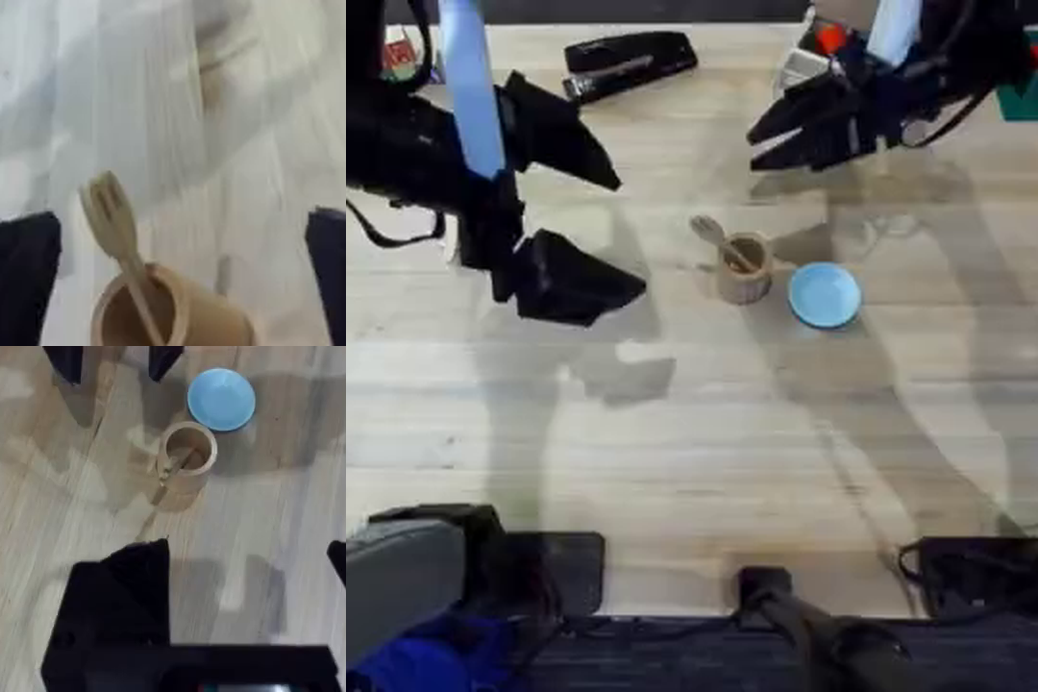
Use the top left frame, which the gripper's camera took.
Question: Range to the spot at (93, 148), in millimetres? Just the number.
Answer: 455

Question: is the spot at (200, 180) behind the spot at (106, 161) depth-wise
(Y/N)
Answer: N

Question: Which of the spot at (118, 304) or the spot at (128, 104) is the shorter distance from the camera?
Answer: spot at (118, 304)

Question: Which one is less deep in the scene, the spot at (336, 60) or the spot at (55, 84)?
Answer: spot at (336, 60)

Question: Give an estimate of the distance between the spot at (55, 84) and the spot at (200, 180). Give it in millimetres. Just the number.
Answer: 196

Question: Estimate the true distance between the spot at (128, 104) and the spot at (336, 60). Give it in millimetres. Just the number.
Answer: 158

